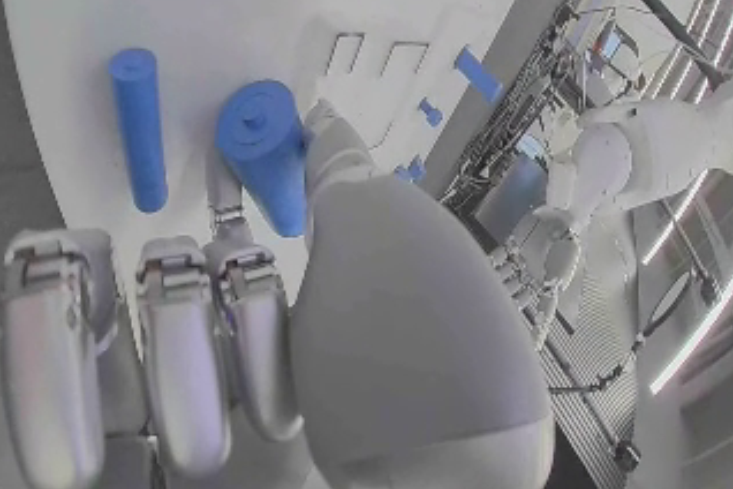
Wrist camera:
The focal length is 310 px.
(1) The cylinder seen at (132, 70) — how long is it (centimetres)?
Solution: around 4.9 cm
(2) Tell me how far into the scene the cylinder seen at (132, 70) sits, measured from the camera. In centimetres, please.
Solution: around 7.7 cm
